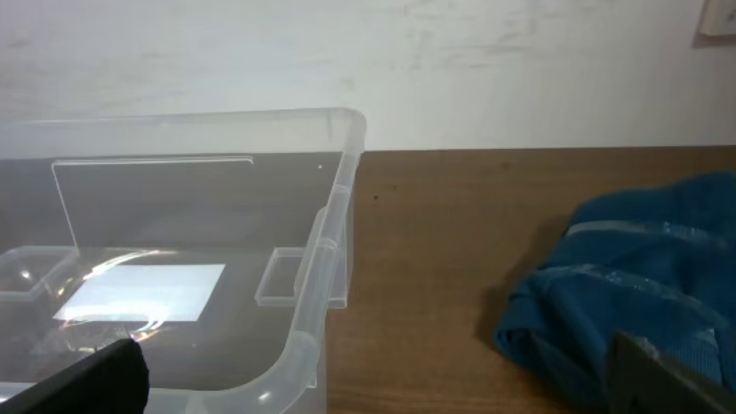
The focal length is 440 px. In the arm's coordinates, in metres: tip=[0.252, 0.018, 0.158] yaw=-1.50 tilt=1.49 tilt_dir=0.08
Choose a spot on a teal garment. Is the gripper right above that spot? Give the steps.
Teal garment: pixel (653, 272)
Spot straight below the gripper: below the image
Error right in the image ≈ 0.185 m
Error up in the image ≈ 0.162 m
Image right, in the arm's axes = (cos(yaw), sin(yaw)) = (cos(-1.50), sin(-1.50)) = (0.071, -0.997)
Image up, in the arm's axes = (-sin(yaw), cos(yaw)) = (0.997, 0.071)
Move = error right × image right + error up × image up = 0.185 × (0.071, -0.997) + 0.162 × (0.997, 0.071) = (0.175, -0.173) m
Target = tip + move = (0.252, 0.018) + (0.175, -0.173) = (0.427, -0.155) m
Length of the move = √(0.175² + (-0.173)²) = 0.246 m
Lined up (within 0.02 m)? 0.246 ≥ 0.02, so no
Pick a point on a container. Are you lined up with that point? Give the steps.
Container: pixel (152, 228)
Spot straight below the gripper: below the image
Error right in the image ≈ -0.204 m
Error up in the image ≈ 0.282 m
Image right, in the arm's axes = (cos(yaw), sin(yaw)) = (cos(-1.50), sin(-1.50)) = (0.071, -0.997)
Image up, in the arm's axes = (-sin(yaw), cos(yaw)) = (0.997, 0.071)
Move = error right × image right + error up × image up = -0.204 × (0.071, -0.997) + 0.282 × (0.997, 0.071) = (0.267, 0.223) m
Target = tip + move = (0.252, 0.018) + (0.267, 0.223) = (0.519, 0.241) m
Length of the move = √(0.267² + 0.223²) = 0.348 m
Lined up (within 0.02 m)? 0.348 ≥ 0.02, so no
